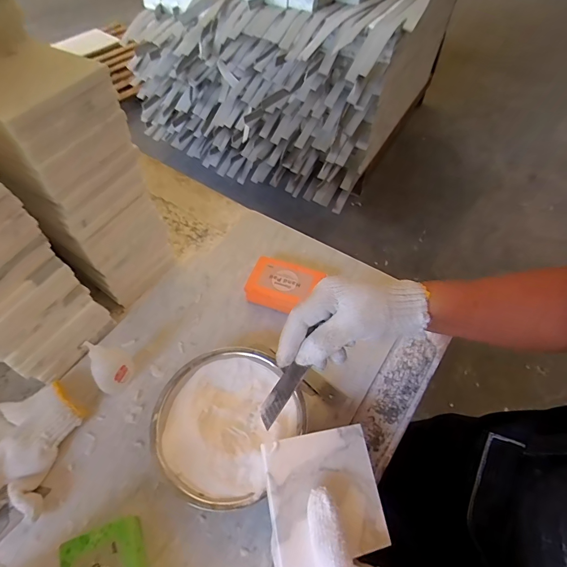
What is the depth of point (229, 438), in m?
0.352
